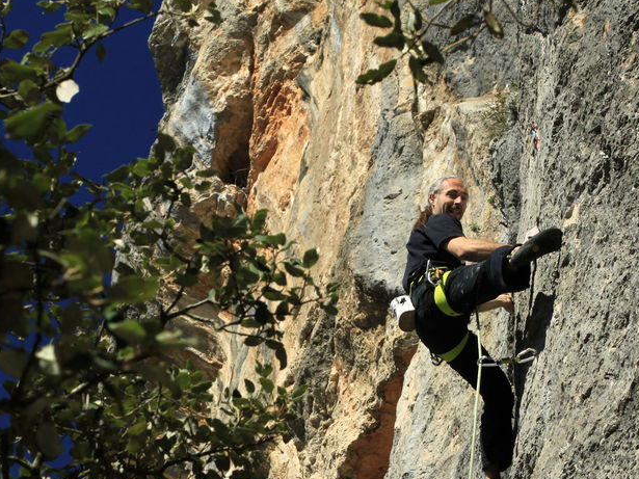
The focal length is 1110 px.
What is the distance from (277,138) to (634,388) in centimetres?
1084

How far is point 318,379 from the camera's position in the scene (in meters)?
9.35

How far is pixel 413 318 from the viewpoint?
6.37m

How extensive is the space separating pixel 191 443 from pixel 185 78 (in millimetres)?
12444

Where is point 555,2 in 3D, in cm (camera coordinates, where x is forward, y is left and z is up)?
(606, -126, 127)

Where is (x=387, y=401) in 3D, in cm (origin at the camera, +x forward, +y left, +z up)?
(849, -52, -124)

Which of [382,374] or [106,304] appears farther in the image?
[382,374]

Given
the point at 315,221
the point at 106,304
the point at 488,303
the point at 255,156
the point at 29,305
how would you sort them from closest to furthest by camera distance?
the point at 106,304
the point at 29,305
the point at 488,303
the point at 315,221
the point at 255,156

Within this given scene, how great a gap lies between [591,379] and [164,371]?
6.96 ft

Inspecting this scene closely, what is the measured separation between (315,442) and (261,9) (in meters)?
7.53

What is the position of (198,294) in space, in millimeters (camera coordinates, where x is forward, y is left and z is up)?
(16317, 1776, -811)

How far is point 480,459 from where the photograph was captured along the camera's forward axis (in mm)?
5537

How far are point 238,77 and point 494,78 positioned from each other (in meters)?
8.14

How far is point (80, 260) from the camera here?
7.88 feet

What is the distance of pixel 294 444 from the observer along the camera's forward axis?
9964 mm

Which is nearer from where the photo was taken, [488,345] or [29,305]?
[29,305]

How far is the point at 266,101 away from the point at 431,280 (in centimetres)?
926

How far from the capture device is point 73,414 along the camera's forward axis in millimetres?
4495

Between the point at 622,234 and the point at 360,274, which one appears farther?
the point at 360,274

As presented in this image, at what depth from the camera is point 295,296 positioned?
558cm

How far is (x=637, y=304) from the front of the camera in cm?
439

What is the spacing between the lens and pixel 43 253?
2.55 m

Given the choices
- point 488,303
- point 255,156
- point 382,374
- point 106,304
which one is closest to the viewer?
point 106,304
